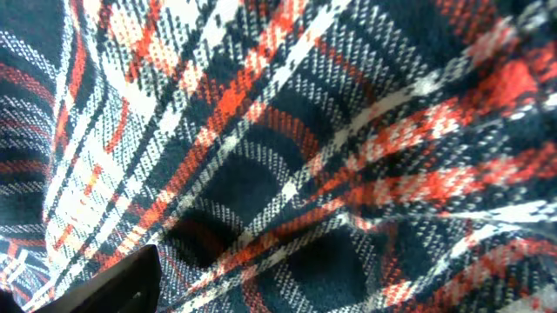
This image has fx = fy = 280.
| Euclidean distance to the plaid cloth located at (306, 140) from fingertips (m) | 0.050 |
